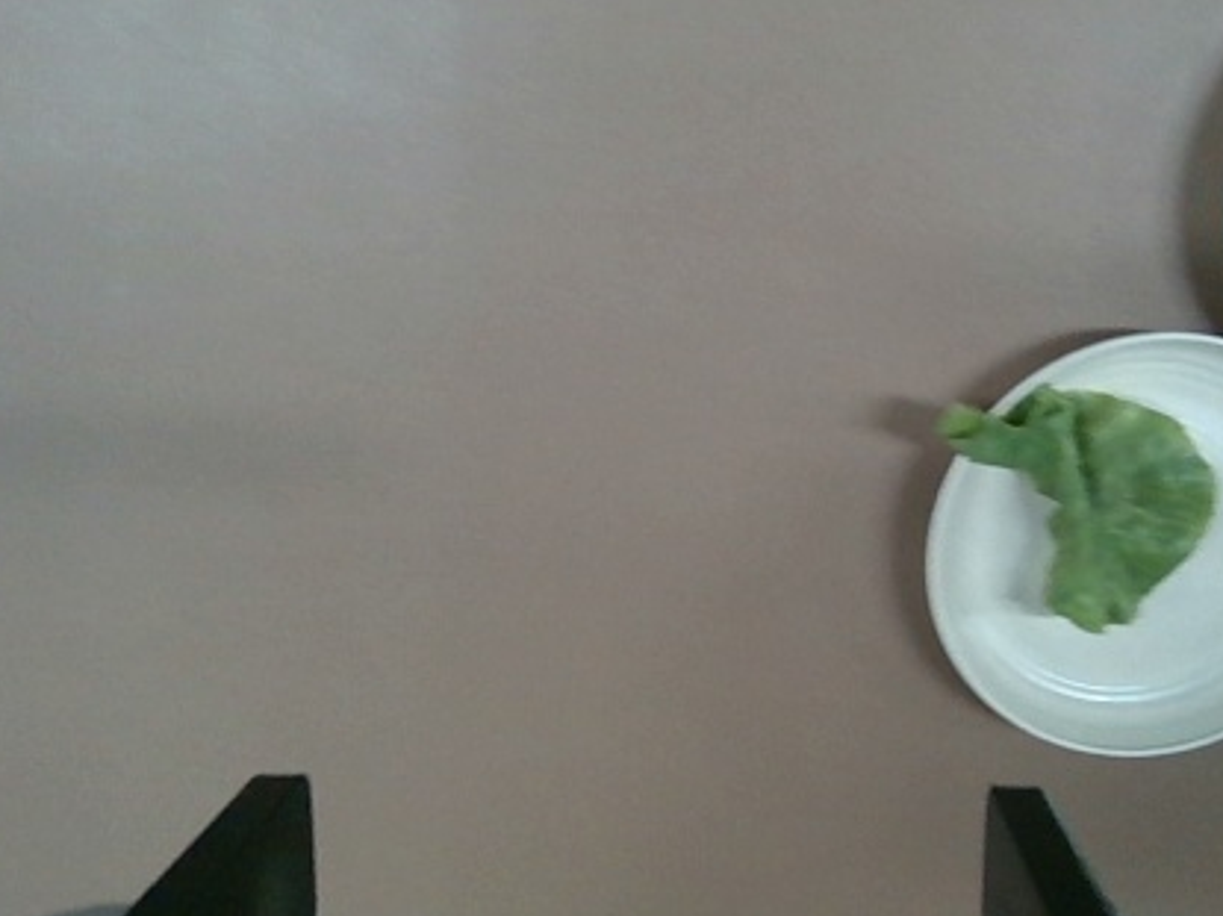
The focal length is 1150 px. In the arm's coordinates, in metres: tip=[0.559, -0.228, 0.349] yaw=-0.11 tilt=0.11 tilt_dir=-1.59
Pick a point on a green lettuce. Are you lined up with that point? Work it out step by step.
Green lettuce: pixel (1121, 472)
Spot straight below the gripper: (691, 395)
Error right in the picture ≈ 0.190 m
Error up in the picture ≈ -0.035 m
Picture right, in the arm's axes = (cos(yaw), sin(yaw)) = (cos(-0.11), sin(-0.11)) = (0.994, -0.110)
Picture up, in the arm's axes = (-sin(yaw), cos(yaw)) = (0.110, 0.994)
Move = error right × picture right + error up × picture up = 0.190 × (0.994, -0.110) + (-0.035) × (0.110, 0.994) = (0.185, -0.056) m
New position = tip + move = (0.559, -0.228) + (0.185, -0.056) = (0.744, -0.284) m
Length of the move = √(0.185² + (-0.056)²) = 0.193 m
Lined up (within 0.02 m)? 0.193 ≥ 0.02, so no
